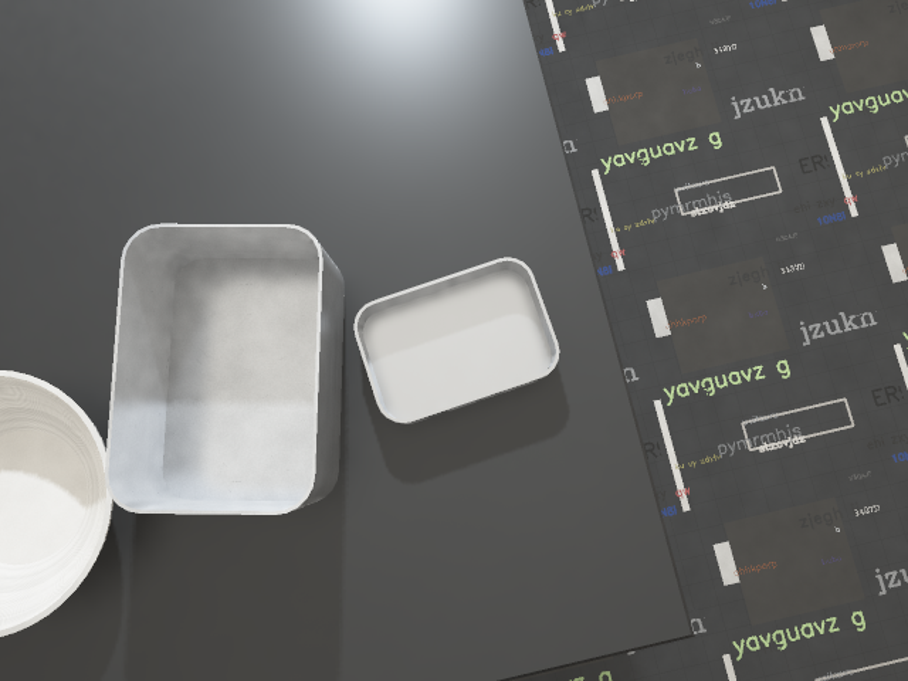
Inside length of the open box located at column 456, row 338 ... 92mm
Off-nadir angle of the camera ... 8°
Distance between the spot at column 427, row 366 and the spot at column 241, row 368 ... 99mm
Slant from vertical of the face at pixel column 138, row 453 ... 0°
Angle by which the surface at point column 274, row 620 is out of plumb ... 90°
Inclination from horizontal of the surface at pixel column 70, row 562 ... 46°
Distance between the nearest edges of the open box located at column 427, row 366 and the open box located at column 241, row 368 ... 9mm
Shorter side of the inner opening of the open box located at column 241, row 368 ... 91mm
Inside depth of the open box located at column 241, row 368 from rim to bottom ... 57mm
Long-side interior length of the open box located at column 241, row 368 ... 129mm
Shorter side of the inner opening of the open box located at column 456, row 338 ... 61mm
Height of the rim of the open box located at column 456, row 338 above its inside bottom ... 19mm
